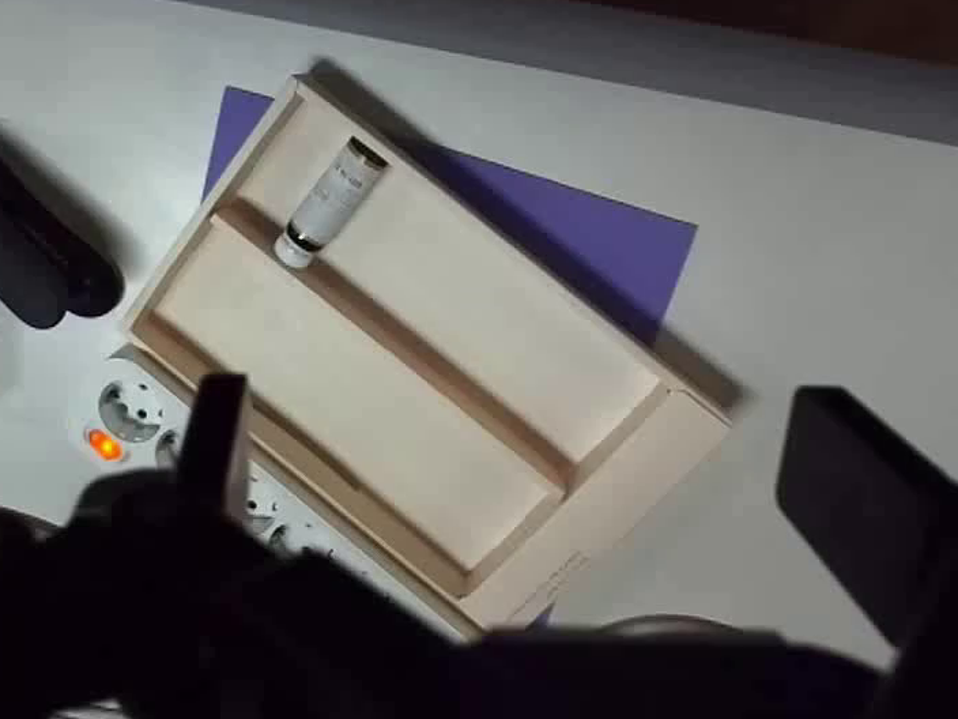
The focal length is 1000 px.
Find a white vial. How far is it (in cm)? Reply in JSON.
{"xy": [338, 195], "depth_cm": 51.5}
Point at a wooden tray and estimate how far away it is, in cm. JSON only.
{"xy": [603, 496], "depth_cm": 53.2}
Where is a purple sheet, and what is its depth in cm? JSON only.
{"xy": [589, 230], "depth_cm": 51.3}
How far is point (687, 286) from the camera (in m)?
0.511
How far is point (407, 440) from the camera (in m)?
0.568
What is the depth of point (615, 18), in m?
0.494
